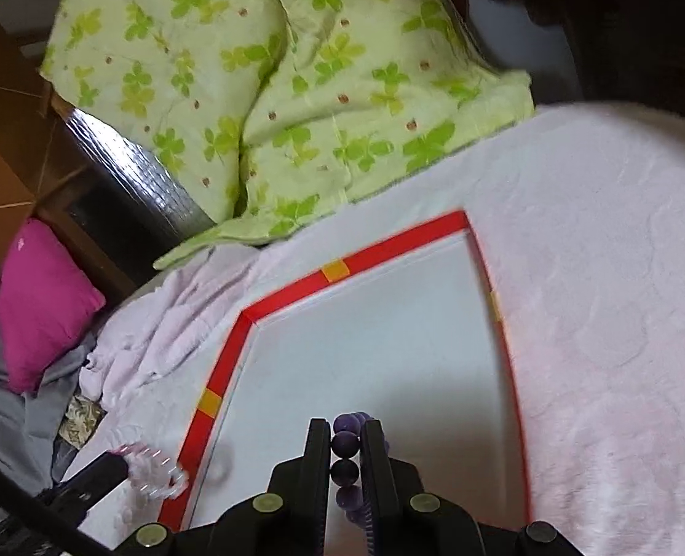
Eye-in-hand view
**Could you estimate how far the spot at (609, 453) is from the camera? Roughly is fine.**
About 14 centimeters

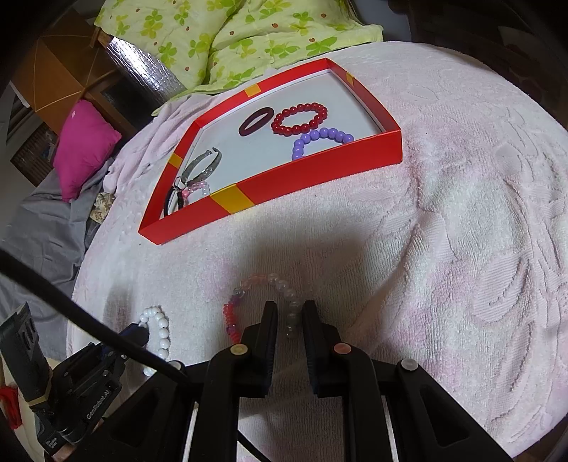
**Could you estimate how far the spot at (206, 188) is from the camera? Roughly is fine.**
About 22 centimeters

